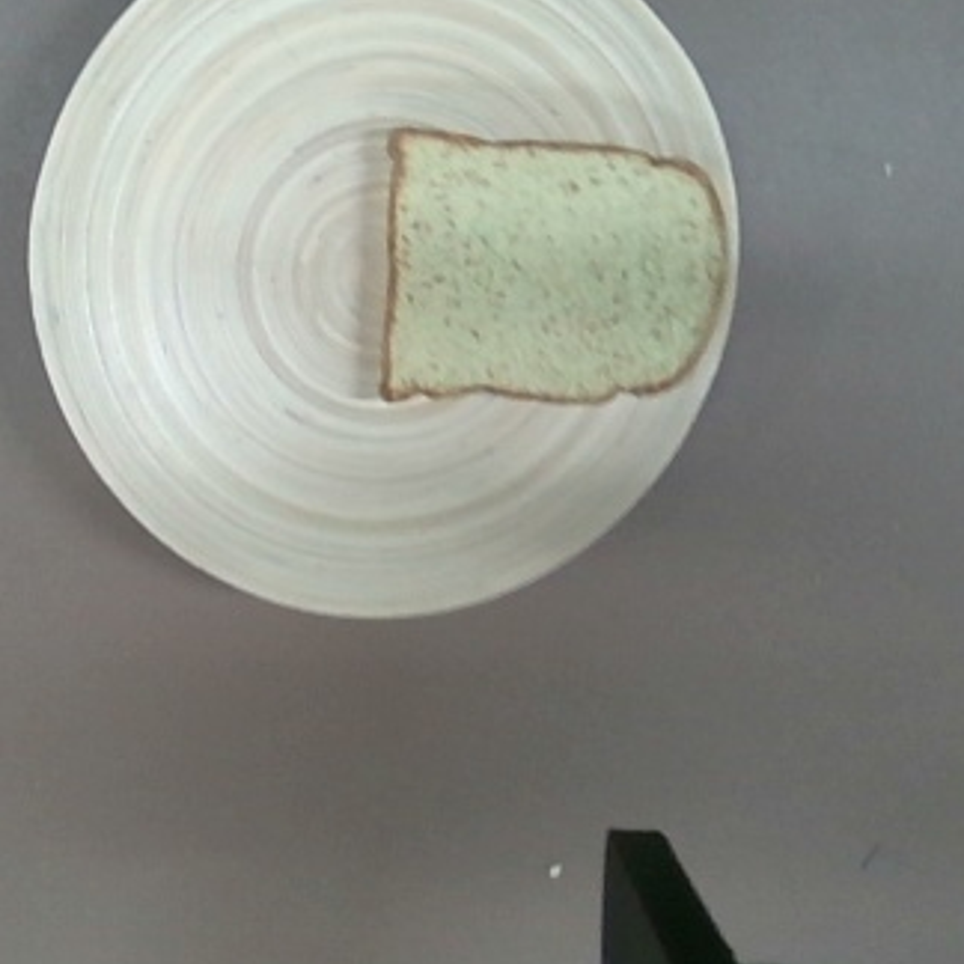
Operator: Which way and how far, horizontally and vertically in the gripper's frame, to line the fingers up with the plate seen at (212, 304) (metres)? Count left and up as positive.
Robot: (0.04, 0.10)
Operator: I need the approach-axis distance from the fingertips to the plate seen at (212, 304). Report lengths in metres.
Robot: 0.35
